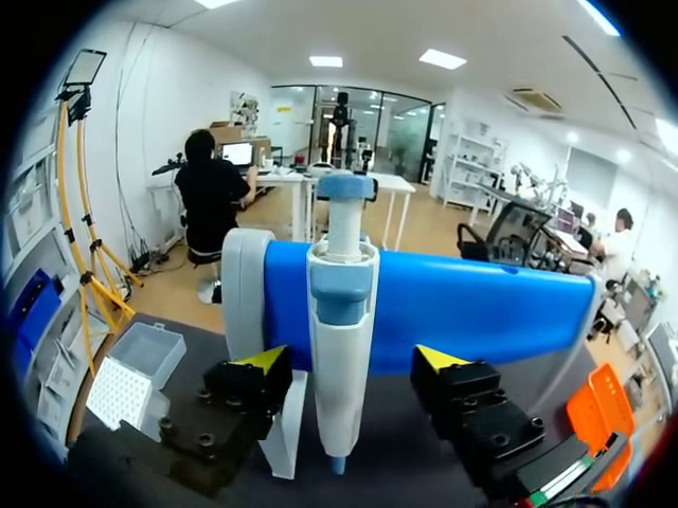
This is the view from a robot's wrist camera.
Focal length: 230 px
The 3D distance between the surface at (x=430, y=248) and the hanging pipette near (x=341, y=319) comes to 98.8 inches.
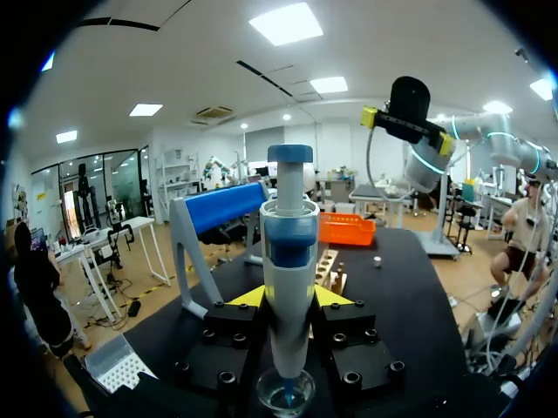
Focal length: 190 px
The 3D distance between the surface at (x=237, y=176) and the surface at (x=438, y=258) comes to 132.7 inches.
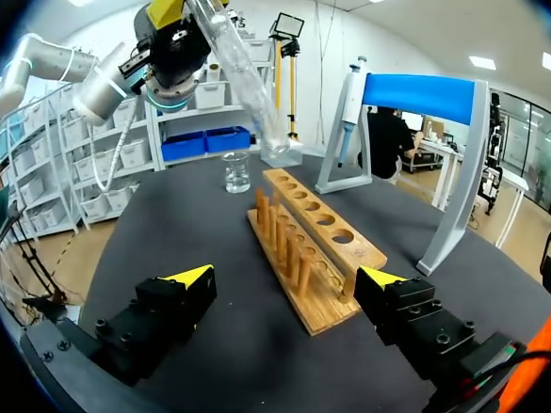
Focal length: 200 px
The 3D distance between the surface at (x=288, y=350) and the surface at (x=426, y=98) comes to 14.2 inches.
